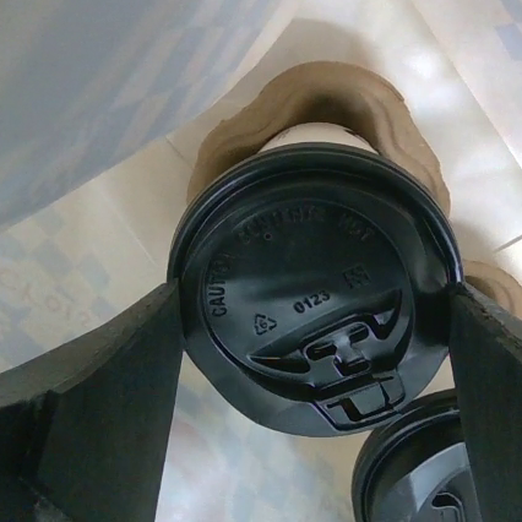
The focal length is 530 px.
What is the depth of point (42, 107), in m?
0.24
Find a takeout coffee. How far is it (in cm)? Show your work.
Pixel: (315, 253)
Edge pixels: (284, 146), (355, 431)
Size in the image = √((355 - 284)² + (431 - 146)²) = 294 px
Real size ≈ 8.1 cm
Depth = focal length · real size / size in the image = 530 · 8.1 / 294 = 14.6 cm
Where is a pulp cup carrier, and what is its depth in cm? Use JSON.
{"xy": [333, 86], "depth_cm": 24.4}
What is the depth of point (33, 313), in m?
0.25
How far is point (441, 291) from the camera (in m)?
0.14
